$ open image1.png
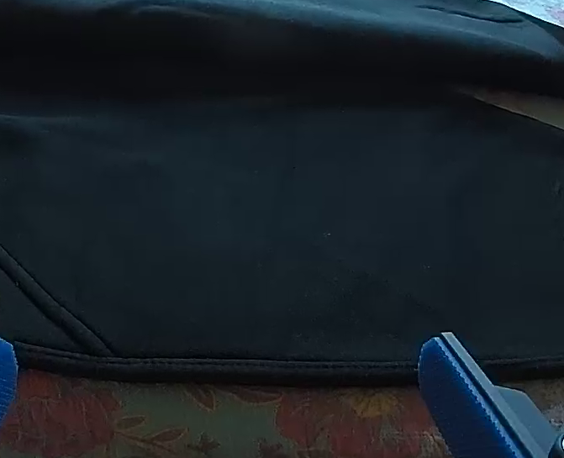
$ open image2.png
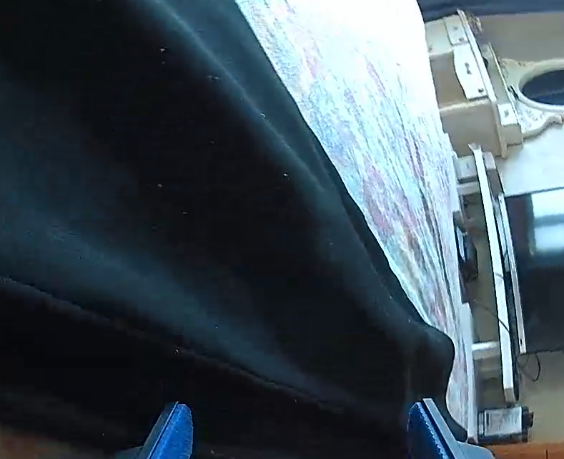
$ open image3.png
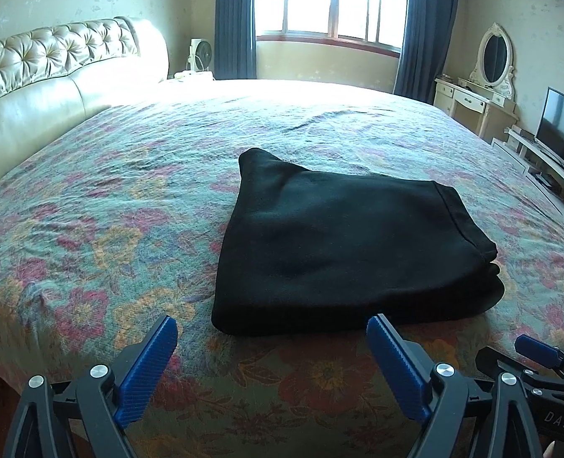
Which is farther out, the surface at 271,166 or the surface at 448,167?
The surface at 448,167
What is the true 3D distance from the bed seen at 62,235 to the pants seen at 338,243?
~348 mm
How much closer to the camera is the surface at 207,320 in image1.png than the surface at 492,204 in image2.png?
1591 mm
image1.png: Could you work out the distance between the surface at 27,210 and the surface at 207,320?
~93 mm
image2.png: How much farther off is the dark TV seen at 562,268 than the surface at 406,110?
~980 mm
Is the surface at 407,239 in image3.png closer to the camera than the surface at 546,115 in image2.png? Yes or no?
Yes
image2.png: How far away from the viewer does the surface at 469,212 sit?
~1926 mm
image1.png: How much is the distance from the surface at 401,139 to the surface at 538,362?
~138 mm
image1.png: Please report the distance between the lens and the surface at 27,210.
~204 mm
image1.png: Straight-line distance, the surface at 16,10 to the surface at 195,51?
~117 mm
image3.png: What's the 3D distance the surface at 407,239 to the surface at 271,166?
~171 mm
